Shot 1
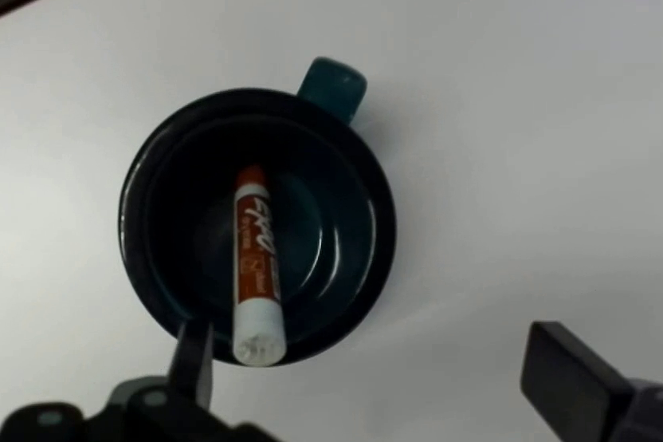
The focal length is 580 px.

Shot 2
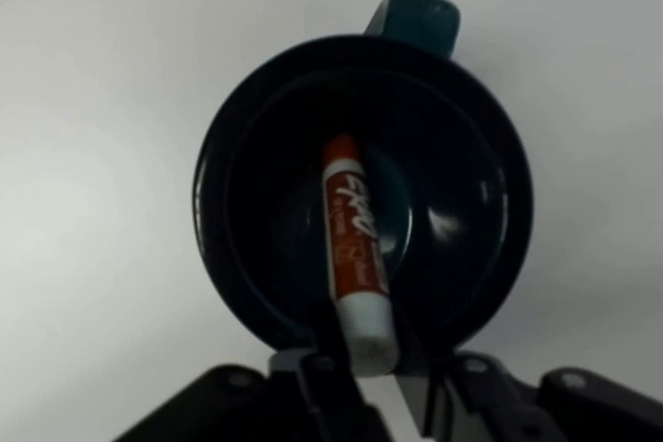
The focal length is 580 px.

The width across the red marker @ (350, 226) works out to 1.5 centimeters.
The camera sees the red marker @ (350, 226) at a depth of 16.9 centimeters.
